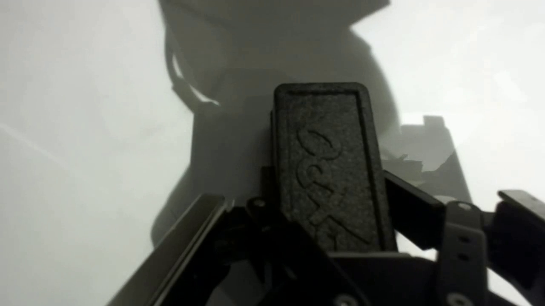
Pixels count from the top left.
- Measure how much further back the spot at pixel (259, 68) is relative to the block at (328, 169).
A) 16.5 cm B) 34.6 cm C) 3.8 cm D) 7.9 cm
- D) 7.9 cm
- Measure how much further back the spot at pixel (20, 148) is relative to the spot at pixel (314, 151).
A) 3.3 cm B) 6.3 cm C) 0.9 cm D) 1.7 cm
- B) 6.3 cm
- Measure how much further back the spot at pixel (303, 177) is relative to the spot at pixel (371, 287).
A) 10.1 cm B) 5.4 cm
- B) 5.4 cm
- Measure how much further back the spot at pixel (457, 45) is relative to the spot at pixel (318, 192).
A) 3.4 cm B) 7.5 cm C) 16.2 cm
- B) 7.5 cm
- Based on this photo, what's the distance between the block at (328, 169) and the spot at pixel (314, 151)?
- 1.1 cm.
